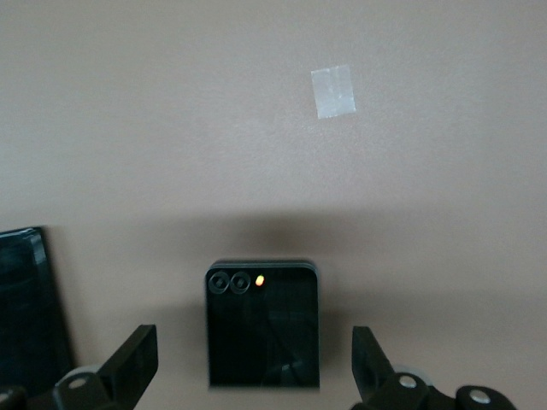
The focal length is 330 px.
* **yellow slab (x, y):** no yellow slab visible
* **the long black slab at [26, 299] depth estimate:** 21.6 centimeters
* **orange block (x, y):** no orange block in this image
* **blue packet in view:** N
